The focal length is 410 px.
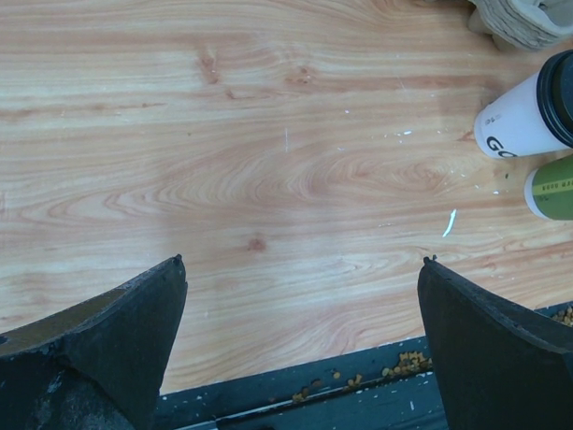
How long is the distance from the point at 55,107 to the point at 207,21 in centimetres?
15.5

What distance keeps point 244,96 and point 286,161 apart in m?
0.072

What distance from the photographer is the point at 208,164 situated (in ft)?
1.216

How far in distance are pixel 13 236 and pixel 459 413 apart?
13.69 inches

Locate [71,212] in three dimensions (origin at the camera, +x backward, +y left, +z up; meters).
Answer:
(-0.341, 0.177, 0.002)

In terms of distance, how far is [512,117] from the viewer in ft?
1.234

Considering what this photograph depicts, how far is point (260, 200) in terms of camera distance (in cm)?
37.9

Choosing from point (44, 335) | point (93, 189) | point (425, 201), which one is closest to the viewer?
point (44, 335)

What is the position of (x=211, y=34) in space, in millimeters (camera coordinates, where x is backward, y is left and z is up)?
(-382, 70, 169)

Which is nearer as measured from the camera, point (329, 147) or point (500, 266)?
point (329, 147)

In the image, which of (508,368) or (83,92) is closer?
(508,368)

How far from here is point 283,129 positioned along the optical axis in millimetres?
390

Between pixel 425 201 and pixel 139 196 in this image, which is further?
pixel 425 201

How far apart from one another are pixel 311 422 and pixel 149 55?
14.43 inches

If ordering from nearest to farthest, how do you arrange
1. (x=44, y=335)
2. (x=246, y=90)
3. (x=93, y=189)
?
(x=44, y=335)
(x=93, y=189)
(x=246, y=90)

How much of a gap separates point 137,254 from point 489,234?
1.186 ft

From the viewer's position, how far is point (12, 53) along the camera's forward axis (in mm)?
341

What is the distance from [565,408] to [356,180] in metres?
0.347

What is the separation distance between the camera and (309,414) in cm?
37.3

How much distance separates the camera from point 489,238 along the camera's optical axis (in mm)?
435

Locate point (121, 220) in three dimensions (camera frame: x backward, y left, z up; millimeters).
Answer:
(-349, 140, -4)

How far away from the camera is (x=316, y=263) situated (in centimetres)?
38.6

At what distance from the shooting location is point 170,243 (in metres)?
0.357
